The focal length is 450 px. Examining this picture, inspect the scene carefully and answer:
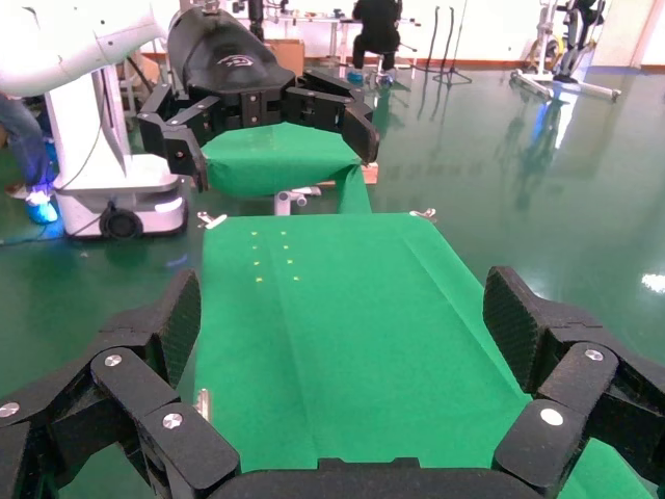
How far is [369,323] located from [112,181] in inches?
53.51

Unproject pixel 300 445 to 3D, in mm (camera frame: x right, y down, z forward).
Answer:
(-43, 263, 603)

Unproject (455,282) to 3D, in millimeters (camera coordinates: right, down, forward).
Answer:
(243, 65, 907)

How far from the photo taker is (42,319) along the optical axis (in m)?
1.41

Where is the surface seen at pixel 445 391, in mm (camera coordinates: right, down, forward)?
(168, 213, 684)

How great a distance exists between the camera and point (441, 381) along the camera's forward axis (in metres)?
0.70

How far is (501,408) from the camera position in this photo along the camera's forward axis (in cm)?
65.9

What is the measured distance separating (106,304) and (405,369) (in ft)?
3.82

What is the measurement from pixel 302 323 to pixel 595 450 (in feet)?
1.52

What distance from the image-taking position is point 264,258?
0.97 metres

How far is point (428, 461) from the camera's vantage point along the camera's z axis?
0.59m

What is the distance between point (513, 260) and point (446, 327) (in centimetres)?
121.0

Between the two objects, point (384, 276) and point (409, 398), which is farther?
point (384, 276)

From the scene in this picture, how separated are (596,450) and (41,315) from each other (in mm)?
1543

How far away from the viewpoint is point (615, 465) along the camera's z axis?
22.67 inches

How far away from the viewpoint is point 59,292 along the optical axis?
1535 mm

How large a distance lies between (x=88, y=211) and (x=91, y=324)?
57.8 centimetres

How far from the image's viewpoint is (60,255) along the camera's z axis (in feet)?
5.66

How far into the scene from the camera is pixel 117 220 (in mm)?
1781

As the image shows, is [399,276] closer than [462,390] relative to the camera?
No
